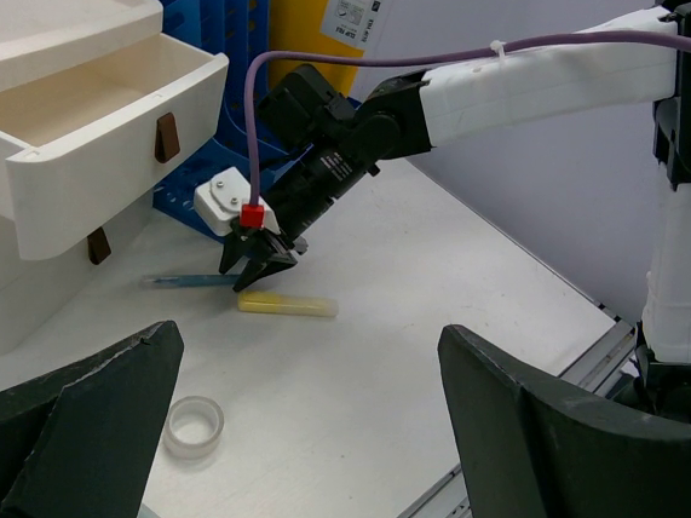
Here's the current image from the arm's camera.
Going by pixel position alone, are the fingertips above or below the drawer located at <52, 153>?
below
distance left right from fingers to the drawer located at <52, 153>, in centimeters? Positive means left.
15.4
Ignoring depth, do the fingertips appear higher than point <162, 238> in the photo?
no
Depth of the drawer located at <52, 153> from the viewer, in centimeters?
27.4
